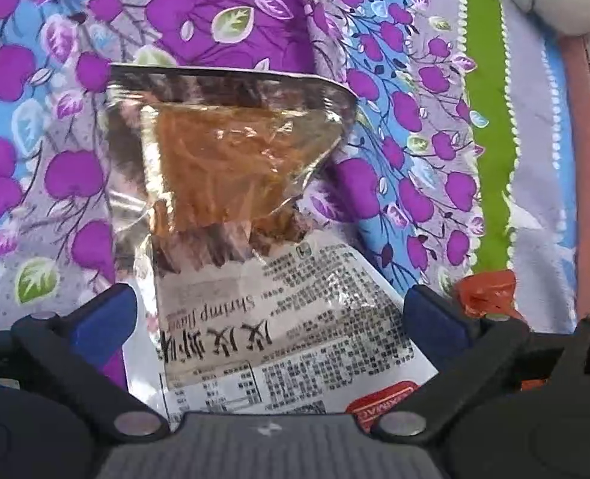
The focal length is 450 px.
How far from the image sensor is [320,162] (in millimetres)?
193

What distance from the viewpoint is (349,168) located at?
0.20m

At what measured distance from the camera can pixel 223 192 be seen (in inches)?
6.73

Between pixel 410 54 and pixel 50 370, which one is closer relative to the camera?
pixel 50 370

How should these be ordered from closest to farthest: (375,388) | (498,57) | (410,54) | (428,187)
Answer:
1. (375,388)
2. (428,187)
3. (410,54)
4. (498,57)

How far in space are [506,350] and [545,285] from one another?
0.22m

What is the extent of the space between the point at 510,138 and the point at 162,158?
0.780 ft

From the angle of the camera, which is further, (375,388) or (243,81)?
(243,81)

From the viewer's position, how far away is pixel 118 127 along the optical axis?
0.17 metres

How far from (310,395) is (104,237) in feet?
0.30

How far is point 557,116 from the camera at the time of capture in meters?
0.32

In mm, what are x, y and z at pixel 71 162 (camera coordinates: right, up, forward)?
(-87, 28, 157)

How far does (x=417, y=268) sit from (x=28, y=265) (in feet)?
0.54

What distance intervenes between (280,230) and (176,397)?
73 millimetres

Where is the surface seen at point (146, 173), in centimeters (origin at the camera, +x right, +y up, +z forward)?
(-5.7, 2.5, 16.7)

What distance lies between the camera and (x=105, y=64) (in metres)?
0.17

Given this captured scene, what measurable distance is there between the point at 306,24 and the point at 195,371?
17.4 cm

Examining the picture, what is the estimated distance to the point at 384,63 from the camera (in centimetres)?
25.2

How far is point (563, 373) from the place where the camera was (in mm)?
72

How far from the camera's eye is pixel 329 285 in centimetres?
15.3

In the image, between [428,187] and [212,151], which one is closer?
[212,151]

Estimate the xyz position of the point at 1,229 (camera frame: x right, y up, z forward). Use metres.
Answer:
(-0.107, 0.001, 0.140)

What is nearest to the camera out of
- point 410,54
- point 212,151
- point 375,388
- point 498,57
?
point 375,388
